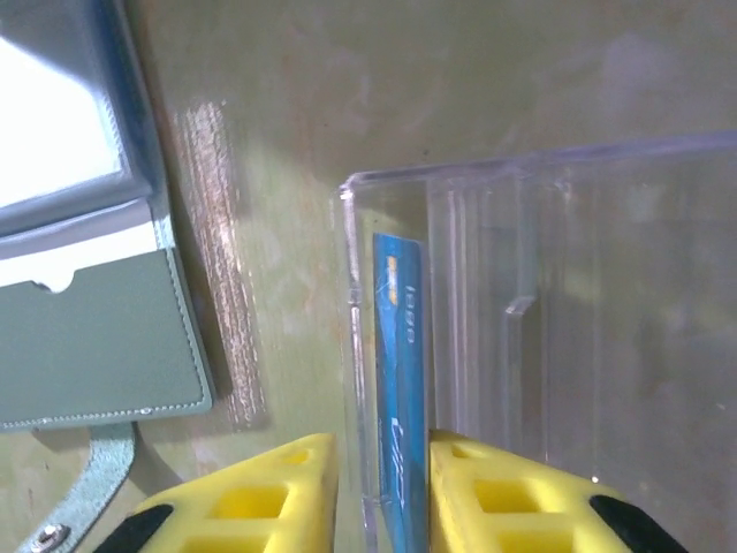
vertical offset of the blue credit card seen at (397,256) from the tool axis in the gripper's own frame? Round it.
Up 4 cm
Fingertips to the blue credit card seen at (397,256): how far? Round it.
About 4 cm
